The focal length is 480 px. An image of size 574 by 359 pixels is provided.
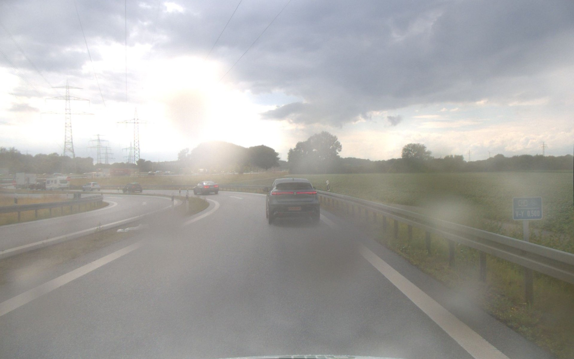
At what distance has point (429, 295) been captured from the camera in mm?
6393

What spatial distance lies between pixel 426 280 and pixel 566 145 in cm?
295

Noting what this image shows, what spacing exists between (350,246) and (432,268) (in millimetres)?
2715

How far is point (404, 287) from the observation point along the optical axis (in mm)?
6912

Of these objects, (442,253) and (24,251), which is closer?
(442,253)

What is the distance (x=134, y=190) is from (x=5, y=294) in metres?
70.6

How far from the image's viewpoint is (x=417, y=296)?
6.30 m

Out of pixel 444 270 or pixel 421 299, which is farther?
pixel 444 270

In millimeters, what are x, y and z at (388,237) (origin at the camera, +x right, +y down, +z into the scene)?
(2402, 1445, 12009)

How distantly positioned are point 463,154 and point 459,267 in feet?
6.23

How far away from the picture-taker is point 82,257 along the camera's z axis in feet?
31.7

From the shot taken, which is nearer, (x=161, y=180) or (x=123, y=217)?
(x=123, y=217)

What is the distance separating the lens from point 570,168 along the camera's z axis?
742 centimetres

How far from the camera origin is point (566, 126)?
290 inches

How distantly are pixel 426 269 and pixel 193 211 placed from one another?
18513 mm

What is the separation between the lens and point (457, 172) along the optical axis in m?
7.75

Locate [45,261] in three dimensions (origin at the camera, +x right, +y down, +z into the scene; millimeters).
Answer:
(-4871, 1587, 9540)

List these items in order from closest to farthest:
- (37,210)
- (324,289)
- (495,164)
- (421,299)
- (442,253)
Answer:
(421,299)
(324,289)
(495,164)
(442,253)
(37,210)

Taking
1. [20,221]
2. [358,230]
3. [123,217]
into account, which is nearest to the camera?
[358,230]

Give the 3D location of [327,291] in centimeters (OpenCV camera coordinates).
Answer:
(49, 149, 658)

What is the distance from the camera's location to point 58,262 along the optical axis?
353 inches

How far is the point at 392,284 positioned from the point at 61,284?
4.74 m

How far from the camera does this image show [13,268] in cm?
868
